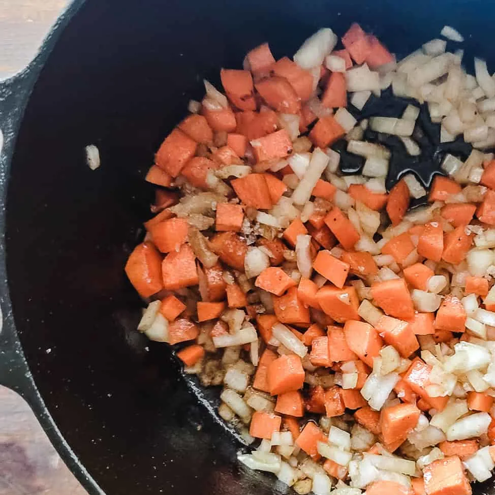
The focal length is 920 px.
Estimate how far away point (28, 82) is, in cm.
25.4
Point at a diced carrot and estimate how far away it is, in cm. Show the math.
Pixel: (145, 269)
Edges: (141, 243), (147, 298)
Size in pixels = √((147 − 141)² + (298 − 243)²) = 55 px
True size ≈ 1.9 cm
Depth = focal length × true size / size in pixels = 920 × 1.9 / 55 = 31.8 cm
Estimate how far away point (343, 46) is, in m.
0.324
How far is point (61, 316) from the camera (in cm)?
28.2
